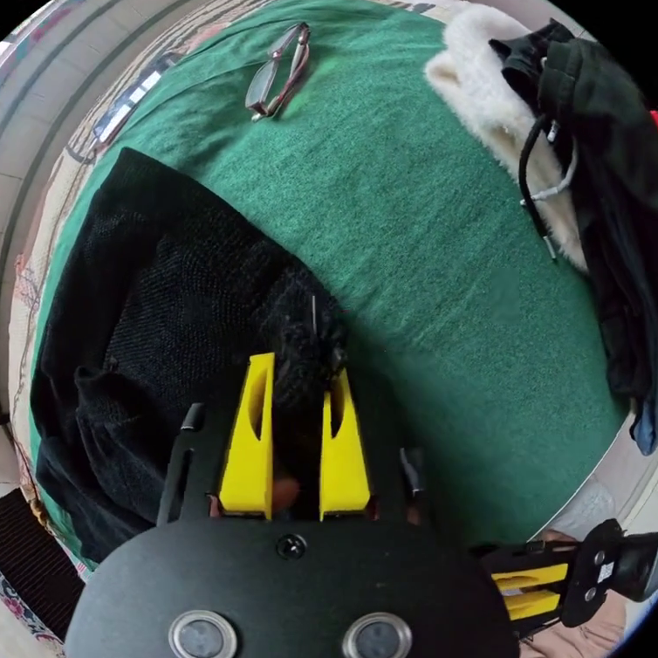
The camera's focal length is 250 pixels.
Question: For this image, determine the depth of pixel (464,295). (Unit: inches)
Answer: 6.5 inches

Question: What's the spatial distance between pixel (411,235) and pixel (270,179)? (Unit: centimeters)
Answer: 11.5 centimeters

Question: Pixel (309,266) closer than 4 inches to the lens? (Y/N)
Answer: N

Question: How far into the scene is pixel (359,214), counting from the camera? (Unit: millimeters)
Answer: 169 millimeters

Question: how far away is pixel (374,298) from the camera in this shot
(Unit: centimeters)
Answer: 17.1 centimeters

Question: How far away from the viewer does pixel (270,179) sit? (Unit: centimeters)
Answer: 17.2 centimeters

